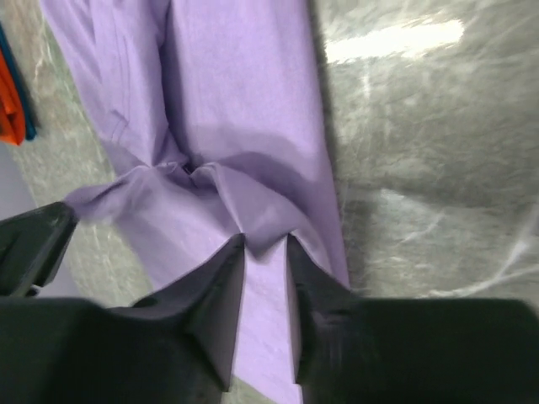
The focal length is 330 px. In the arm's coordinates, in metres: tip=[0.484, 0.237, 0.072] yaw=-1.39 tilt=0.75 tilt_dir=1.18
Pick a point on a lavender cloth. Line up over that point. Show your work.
Lavender cloth: pixel (205, 86)
Where the gripper would land: (268, 238)
Offset right in the picture: about -0.080 m
Offset up in the picture: about 0.054 m
Picture right, in the arm's axes = (cos(yaw), sin(yaw)) = (cos(-1.39), sin(-1.39)) = (0.180, -0.984)
Picture up, in the arm's axes = (-sin(yaw), cos(yaw)) = (0.984, 0.180)
Move = offset right * picture right + offset up * picture up = -0.080 * (0.180, -0.984) + 0.054 * (0.984, 0.180) = (0.039, 0.088) m
New position = tip + move = (0.484, 0.237) + (0.039, 0.088) = (0.523, 0.325) m
Length of the move = sqrt(0.039^2 + 0.088^2) = 0.096 m
Lined up before the move (within 0.02 m)? 0.096 >= 0.02, so no
